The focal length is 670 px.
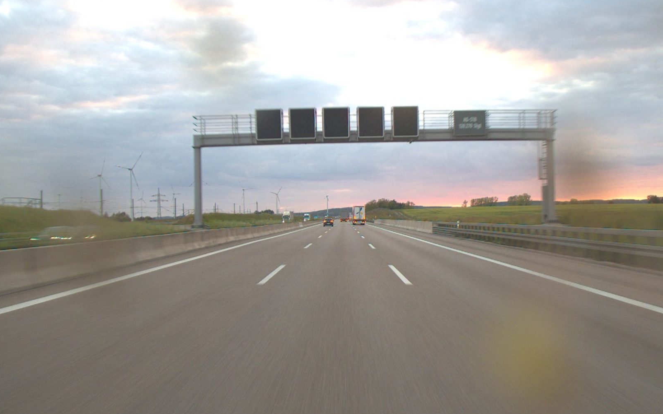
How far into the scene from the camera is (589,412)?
17.9ft

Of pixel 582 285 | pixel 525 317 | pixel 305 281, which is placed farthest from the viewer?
pixel 305 281

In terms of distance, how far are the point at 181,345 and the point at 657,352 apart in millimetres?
5933

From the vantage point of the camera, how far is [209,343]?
867 centimetres

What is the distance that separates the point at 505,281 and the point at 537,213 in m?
25.6

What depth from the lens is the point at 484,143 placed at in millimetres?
36500

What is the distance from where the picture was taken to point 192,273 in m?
20.5

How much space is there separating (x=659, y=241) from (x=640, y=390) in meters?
17.4

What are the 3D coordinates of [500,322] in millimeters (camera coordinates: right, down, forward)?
(2668, 1749, 10410)

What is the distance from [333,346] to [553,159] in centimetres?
3075

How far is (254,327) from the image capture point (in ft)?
32.9

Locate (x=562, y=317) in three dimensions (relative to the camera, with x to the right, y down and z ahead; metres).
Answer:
(3.82, 1.75, 10.83)

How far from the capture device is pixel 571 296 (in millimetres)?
13885

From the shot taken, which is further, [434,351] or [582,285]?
[582,285]

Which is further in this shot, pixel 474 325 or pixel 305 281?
pixel 305 281

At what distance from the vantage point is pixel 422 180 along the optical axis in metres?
36.2

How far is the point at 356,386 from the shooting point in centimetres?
644

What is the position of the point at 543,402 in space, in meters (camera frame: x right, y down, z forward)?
(1.86, 1.64, 5.76)

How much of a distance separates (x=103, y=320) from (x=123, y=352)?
2.98m

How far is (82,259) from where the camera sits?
17710mm

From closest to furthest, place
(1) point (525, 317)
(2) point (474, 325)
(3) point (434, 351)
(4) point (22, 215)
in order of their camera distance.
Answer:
(3) point (434, 351) → (2) point (474, 325) → (1) point (525, 317) → (4) point (22, 215)

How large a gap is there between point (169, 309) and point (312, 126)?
24.9 metres

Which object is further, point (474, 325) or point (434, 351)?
point (474, 325)
